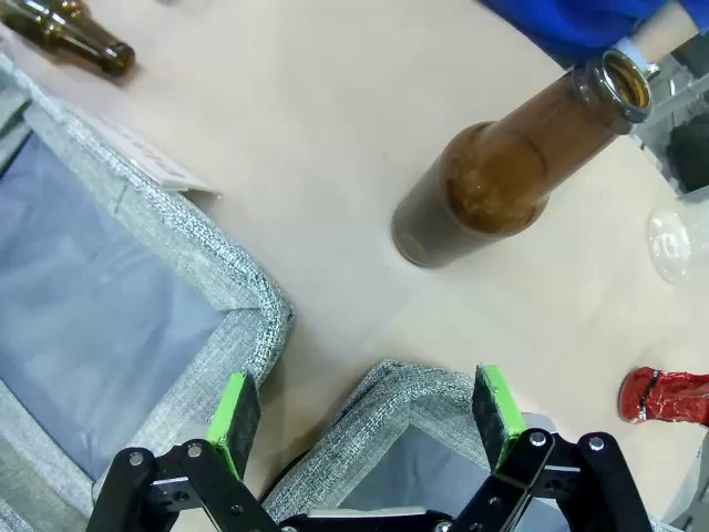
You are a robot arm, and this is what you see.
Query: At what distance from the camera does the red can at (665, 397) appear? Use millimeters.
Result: roughly 242 millimeters
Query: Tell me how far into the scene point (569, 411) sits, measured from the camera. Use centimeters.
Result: roughly 27.5 centimeters
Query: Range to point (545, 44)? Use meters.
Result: roughly 0.327 meters
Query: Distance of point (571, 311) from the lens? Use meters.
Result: roughly 0.285 meters
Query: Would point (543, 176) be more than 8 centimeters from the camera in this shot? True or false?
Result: true
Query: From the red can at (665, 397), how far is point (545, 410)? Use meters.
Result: roughly 0.106 meters
